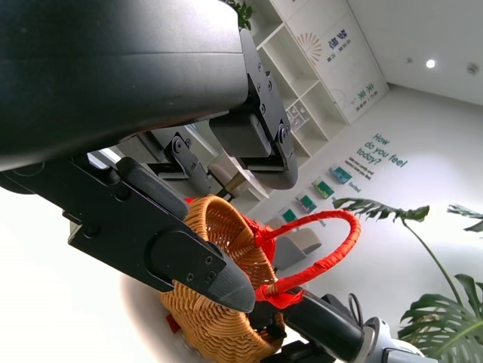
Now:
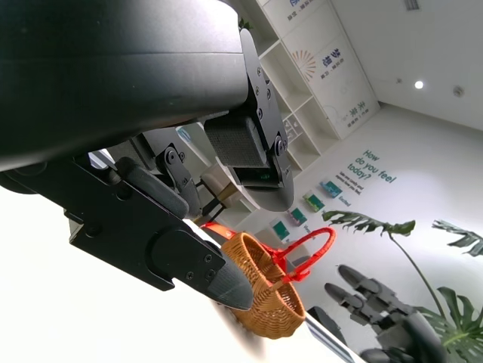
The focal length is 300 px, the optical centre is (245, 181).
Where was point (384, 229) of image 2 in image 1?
[397, 215]
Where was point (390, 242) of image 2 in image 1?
[403, 228]
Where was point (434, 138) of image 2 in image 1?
[447, 119]
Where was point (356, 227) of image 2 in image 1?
[368, 214]
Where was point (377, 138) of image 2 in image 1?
[387, 121]
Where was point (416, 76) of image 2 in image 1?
[427, 55]
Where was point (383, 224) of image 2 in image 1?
[395, 210]
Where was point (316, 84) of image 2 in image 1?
[322, 67]
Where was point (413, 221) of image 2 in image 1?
[427, 207]
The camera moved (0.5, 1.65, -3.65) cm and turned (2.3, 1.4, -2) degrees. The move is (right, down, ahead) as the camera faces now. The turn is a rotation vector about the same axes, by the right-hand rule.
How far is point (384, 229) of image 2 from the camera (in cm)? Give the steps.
In image 1: (397, 215)
Lens distortion: small
With the camera's turn undone = (397, 215) rotated by (-2.3, -1.4, 2) degrees = (387, 232)
Parallax in x = 387 − 384 = 3 px, too small to triangulate
Depth by eye ≈ 202.5 cm
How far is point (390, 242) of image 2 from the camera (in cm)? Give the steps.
In image 1: (403, 228)
Lens distortion: small
With the camera's turn undone = (403, 228) rotated by (-2.3, -1.4, 2) degrees = (393, 245)
Parallax in x = 393 − 390 = 3 px, too small to triangulate
Depth by eye ≈ 283.7 cm
